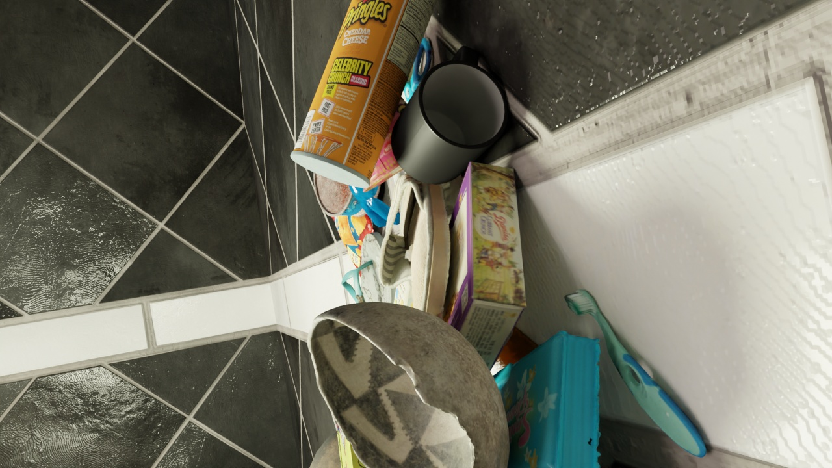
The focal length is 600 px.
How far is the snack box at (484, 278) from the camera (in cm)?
50.0
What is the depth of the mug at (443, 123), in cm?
52.5
